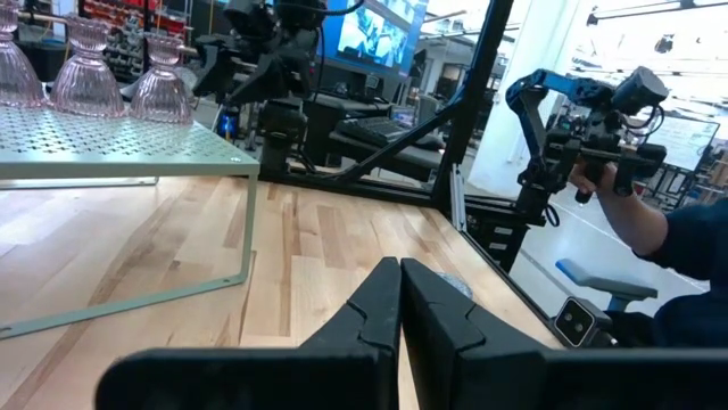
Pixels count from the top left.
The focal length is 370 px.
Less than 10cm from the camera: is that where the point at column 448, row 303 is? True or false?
True.
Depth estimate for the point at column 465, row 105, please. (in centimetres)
72.6
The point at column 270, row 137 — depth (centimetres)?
69.2
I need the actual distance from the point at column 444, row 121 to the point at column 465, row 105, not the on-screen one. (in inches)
2.0
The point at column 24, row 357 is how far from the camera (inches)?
9.3
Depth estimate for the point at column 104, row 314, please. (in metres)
0.288
